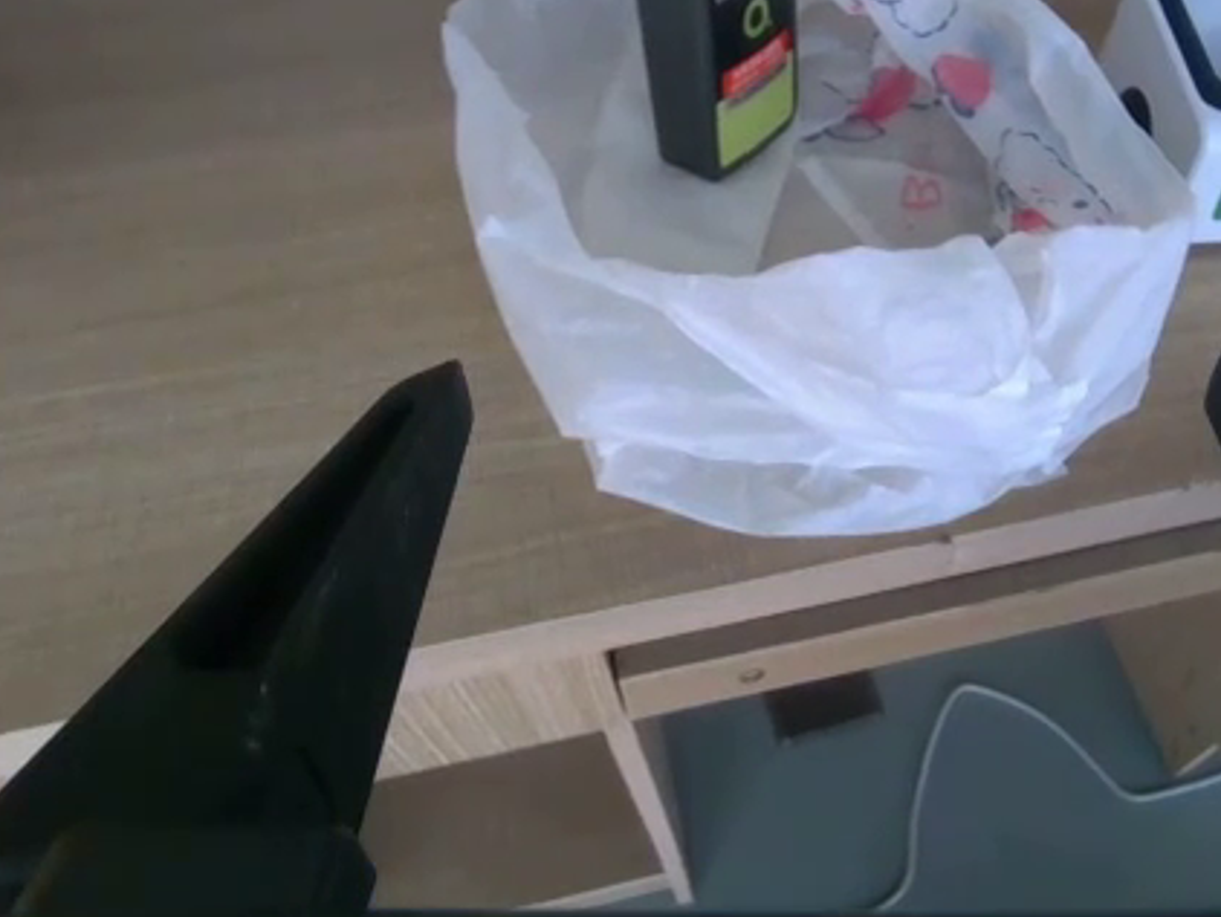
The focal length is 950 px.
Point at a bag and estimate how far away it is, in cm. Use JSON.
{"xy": [840, 337], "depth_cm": 22.7}
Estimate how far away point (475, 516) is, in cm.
31.1
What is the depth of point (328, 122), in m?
0.426
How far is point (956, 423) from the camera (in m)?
0.244
